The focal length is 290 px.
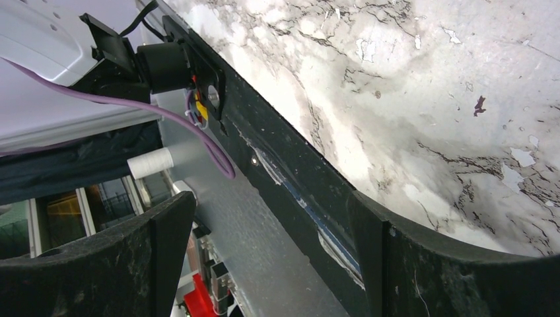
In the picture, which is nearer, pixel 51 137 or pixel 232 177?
pixel 232 177

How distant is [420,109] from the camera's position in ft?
0.475

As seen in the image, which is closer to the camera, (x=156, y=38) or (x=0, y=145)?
(x=156, y=38)

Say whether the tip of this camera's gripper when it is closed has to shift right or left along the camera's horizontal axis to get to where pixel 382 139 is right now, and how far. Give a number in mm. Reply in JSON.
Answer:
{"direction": "right", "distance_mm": 67}

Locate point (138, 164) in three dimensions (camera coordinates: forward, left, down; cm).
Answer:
(75.9, 38.3, 1.0)

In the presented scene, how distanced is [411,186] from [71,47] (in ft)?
1.027

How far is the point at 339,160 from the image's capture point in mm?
211

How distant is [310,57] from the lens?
0.200m

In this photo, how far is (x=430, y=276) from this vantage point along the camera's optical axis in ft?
0.229

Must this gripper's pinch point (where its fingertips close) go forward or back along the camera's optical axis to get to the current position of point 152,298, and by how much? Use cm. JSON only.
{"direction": "back", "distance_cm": 4.9}

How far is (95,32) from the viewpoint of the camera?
0.968 feet

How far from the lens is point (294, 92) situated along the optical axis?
229 mm

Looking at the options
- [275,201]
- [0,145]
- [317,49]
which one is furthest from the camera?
[0,145]

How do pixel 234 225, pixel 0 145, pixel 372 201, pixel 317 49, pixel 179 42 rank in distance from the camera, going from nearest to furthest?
1. pixel 372 201
2. pixel 317 49
3. pixel 179 42
4. pixel 234 225
5. pixel 0 145

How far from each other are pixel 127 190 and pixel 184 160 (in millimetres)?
1872

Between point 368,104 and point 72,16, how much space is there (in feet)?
0.973

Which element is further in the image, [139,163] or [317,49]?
[139,163]

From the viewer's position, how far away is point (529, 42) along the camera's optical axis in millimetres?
102

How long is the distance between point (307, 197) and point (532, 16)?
0.649ft

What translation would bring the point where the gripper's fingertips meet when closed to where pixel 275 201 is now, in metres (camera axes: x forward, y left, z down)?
(0.169, 0.001, 0.027)

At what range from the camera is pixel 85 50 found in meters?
0.273

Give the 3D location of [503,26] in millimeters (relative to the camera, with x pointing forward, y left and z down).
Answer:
(107, -83, -50)

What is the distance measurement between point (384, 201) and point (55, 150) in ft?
2.561

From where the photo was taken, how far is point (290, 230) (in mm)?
311

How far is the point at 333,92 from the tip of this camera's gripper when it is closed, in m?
0.088

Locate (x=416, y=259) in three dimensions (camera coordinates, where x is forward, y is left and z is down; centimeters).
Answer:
(7.7, -3.6, 2.7)

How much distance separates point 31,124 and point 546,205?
31.35 inches
